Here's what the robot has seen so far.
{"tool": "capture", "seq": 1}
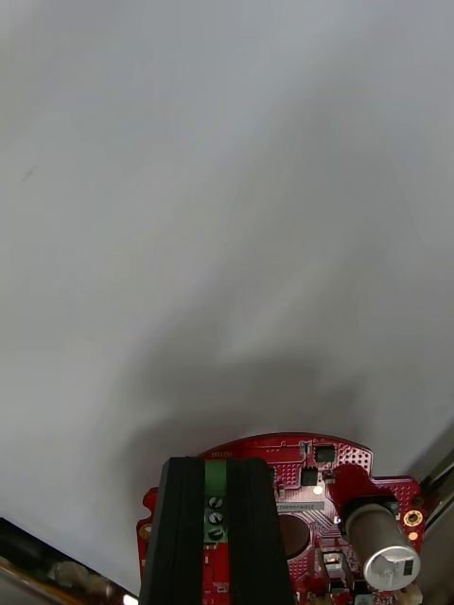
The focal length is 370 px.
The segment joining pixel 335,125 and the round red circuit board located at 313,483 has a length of 112mm.
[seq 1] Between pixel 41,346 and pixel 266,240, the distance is 76mm.
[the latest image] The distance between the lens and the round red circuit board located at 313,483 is 116mm.
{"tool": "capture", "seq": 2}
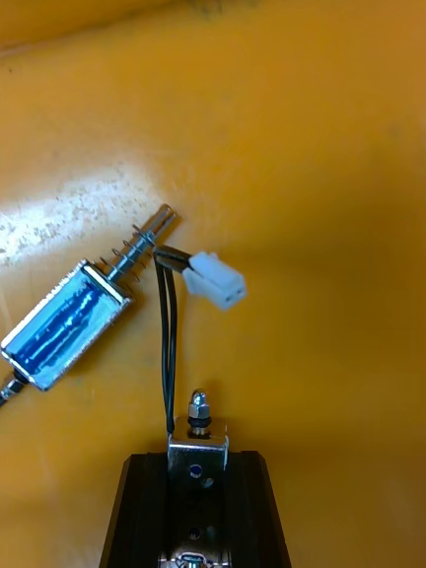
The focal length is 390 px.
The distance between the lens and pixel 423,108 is 103mm.
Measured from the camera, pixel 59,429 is 104mm away.
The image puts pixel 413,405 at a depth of 108mm.
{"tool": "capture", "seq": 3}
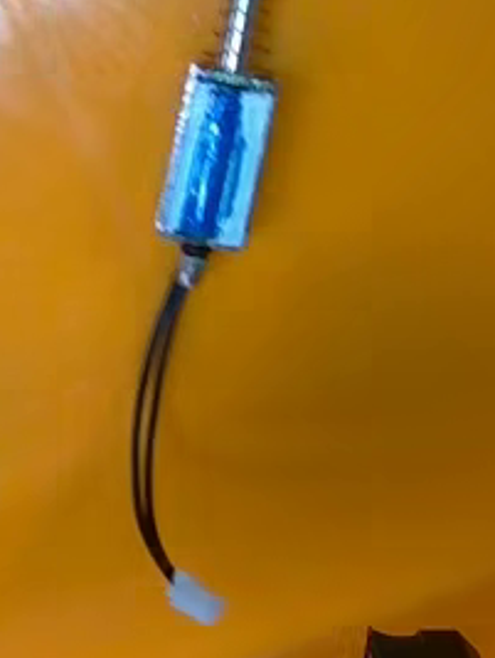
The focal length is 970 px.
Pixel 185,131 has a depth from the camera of 162mm.
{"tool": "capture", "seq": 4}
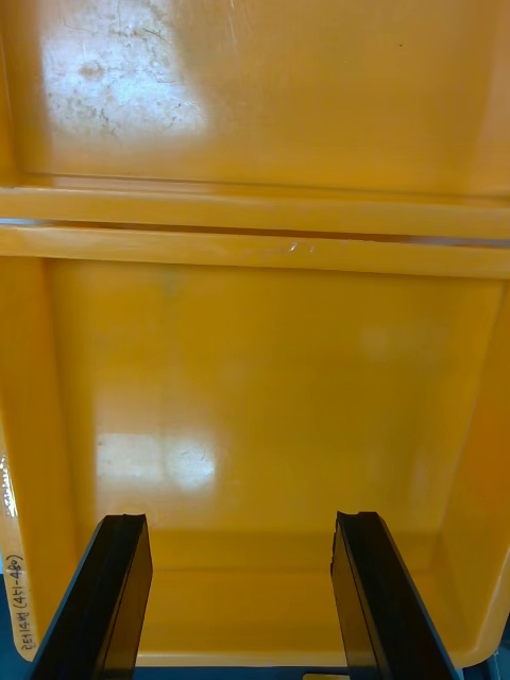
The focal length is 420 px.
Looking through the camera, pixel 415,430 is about 311mm away.
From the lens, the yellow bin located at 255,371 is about 290mm away.
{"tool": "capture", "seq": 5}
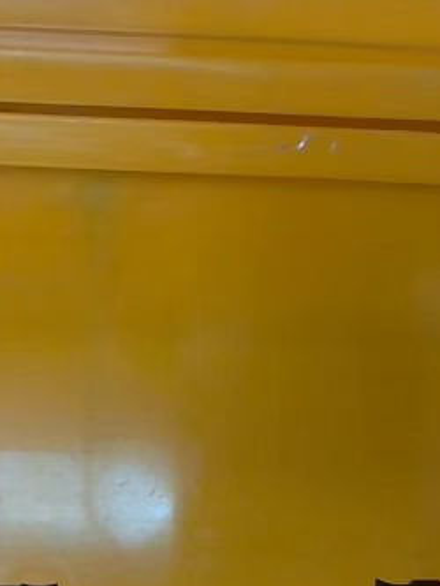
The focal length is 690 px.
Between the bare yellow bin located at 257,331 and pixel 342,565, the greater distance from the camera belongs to pixel 342,565.
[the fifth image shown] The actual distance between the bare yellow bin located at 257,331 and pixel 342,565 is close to 130mm.
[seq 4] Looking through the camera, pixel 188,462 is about 314mm away.
